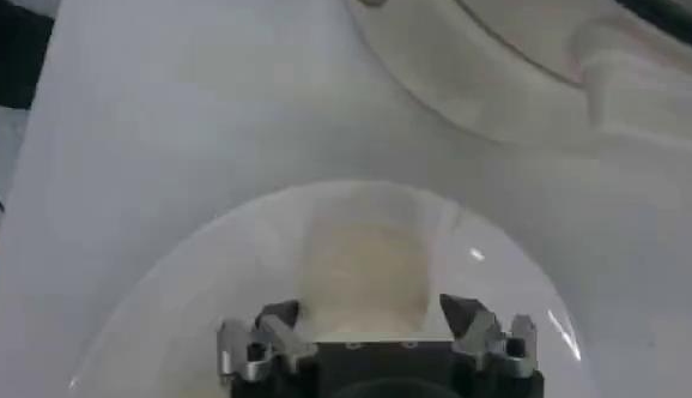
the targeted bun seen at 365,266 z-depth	23.2 cm
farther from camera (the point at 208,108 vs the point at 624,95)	the point at 208,108
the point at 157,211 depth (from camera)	22.5 cm
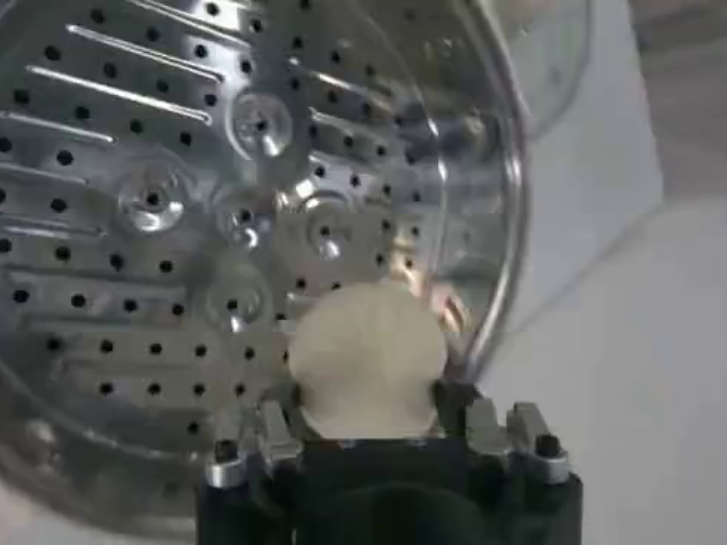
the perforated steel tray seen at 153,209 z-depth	24.8 cm
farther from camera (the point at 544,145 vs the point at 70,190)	the point at 544,145
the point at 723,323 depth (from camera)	47.6 cm
